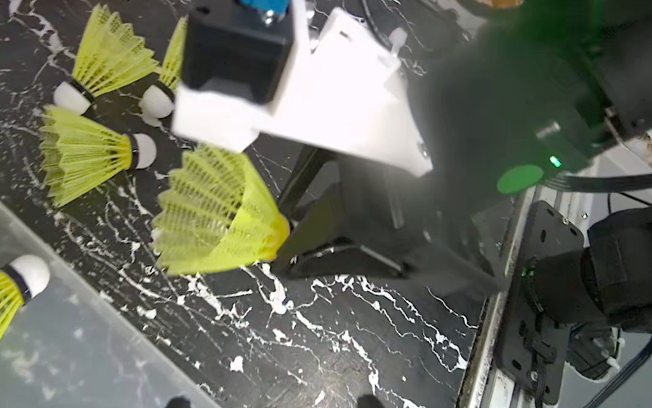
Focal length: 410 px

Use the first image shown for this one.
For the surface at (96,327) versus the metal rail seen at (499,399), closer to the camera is the surface at (96,327).
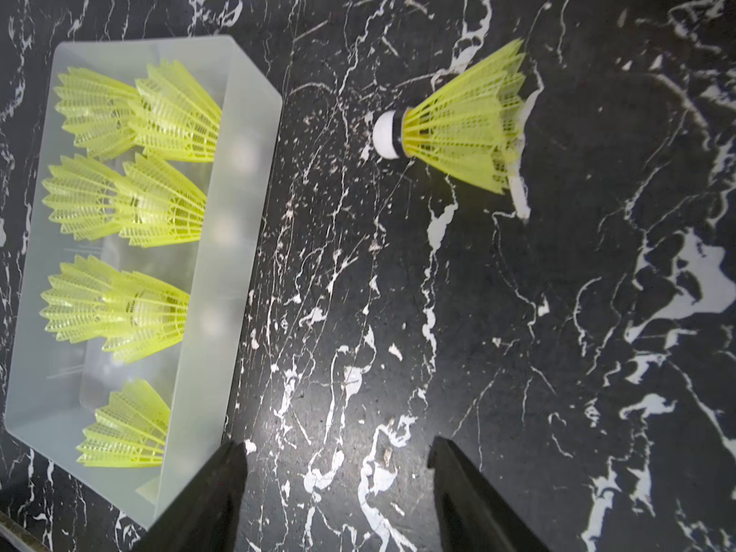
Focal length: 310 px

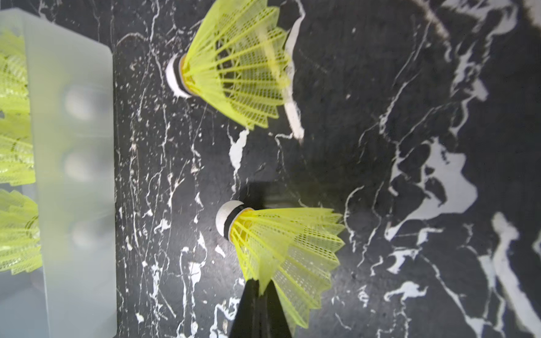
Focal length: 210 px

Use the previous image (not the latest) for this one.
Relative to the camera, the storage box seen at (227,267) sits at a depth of 203 mm.
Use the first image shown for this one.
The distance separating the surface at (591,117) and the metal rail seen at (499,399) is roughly 341 mm.
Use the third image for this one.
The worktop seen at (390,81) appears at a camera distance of 118 mm.
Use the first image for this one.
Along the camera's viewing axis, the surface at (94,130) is 273 mm out.
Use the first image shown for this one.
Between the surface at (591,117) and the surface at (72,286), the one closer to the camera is the surface at (591,117).
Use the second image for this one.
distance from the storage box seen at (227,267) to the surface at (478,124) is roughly 167 mm
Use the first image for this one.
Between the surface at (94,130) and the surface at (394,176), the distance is 226 mm.
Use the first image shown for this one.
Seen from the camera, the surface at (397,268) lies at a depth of 162 mm.
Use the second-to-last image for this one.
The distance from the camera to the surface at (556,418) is 181 mm.
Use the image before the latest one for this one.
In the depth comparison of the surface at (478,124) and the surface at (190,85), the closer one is the surface at (478,124).
